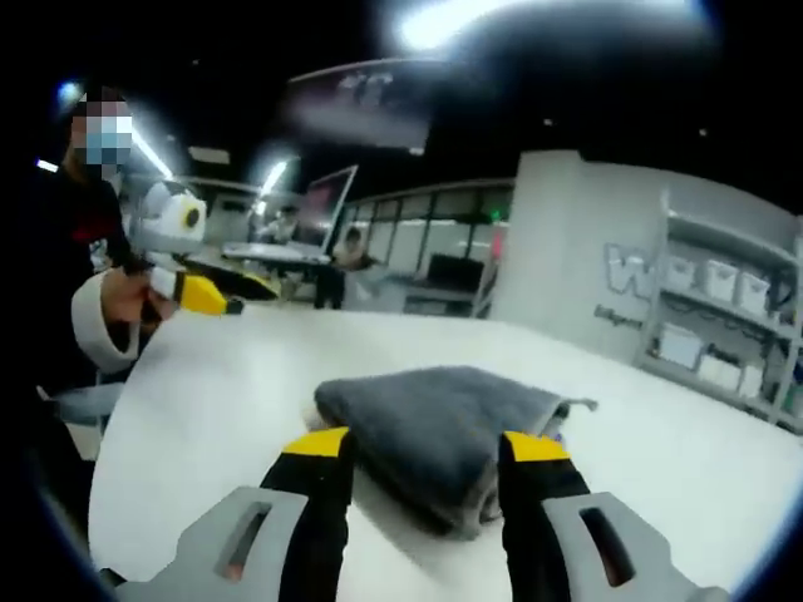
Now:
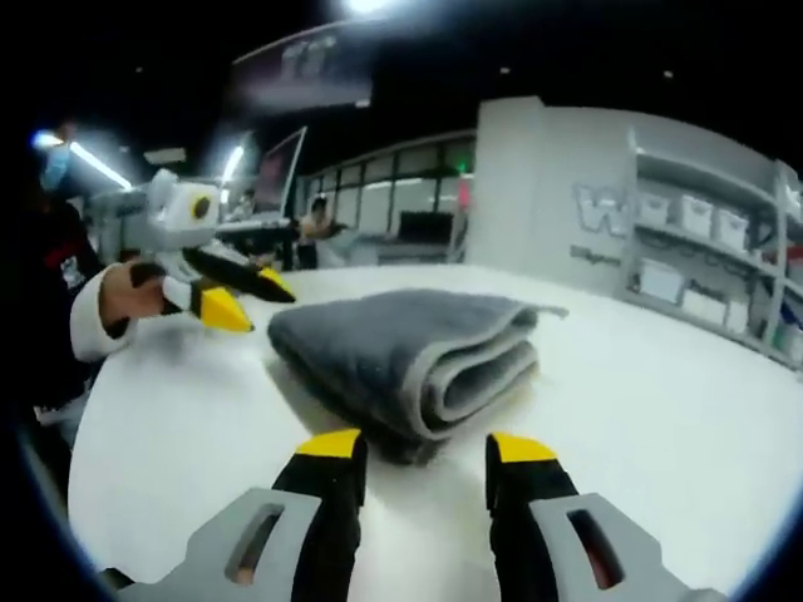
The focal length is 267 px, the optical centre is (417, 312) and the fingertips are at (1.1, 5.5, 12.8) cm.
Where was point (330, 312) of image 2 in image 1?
[376, 389]
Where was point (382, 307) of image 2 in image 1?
[426, 389]
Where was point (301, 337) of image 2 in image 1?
[352, 414]
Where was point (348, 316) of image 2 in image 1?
[394, 396]
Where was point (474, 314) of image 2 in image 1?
[517, 409]
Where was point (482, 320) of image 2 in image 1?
[526, 418]
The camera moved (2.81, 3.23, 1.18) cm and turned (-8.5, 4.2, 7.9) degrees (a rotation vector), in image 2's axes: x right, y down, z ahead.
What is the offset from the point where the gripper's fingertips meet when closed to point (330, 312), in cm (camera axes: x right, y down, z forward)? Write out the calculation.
Match in image 1: (376, 389)
Lens distortion: small
Without the rotation = (376, 389) rotated by (8.5, -4.2, -7.9) degrees = (366, 354)
Disparity in y = 354 - 312 = 42 px
Pixels from centre = 354 - 312 = 42 px
Depth = (focal length * move down - pixels from centre * move ahead) / disparity = (267 * 3.23 - 42 * 1.18) / 42 = (862.41 - 49.56) / 42 = 812.85 / 42 = 19.4 cm
Right of the camera ~ -6.5 cm
Down from the camera ~ 0.0 cm
From the fingertips = (right, down, depth) - fingertips = (-6.5, 0.0, 19.4) - (1.1, 5.5, 12.8) = (-7.6, -5.5, 6.6) cm
Between the fingers? no
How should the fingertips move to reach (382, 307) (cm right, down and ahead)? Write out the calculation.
Match in image 1: (426, 389)
Lens distortion: small
Without the rotation = (426, 389) rotated by (8.5, -4.2, -7.9) degrees = (414, 347)
Disparity in y = 347 - 307 = 40 px
Pixels from centre = 347 - 312 = 35 px
Depth = (focal length * move down - pixels from centre * move ahead) / disparity = (267 * 3.23 - 35 * 1.18) / 40 = (862.41 - 41.3) / 40 = 821.11 / 40 = 20.5 cm
Right of the camera = (x - centre x) * depth / focal length = (382 - 417) * 20.5 / 267 = -2.7 cm
Down from the camera = (y - centre y) * depth / focal length = (307 - 312) * 20.5 / 267 = -0.4 cm
From the fingertips = (right, down, depth) - fingertips = (-2.7, -0.4, 20.5) - (1.1, 5.5, 12.8) = (-3.8, -5.9, 7.7) cm
Between the fingers? no
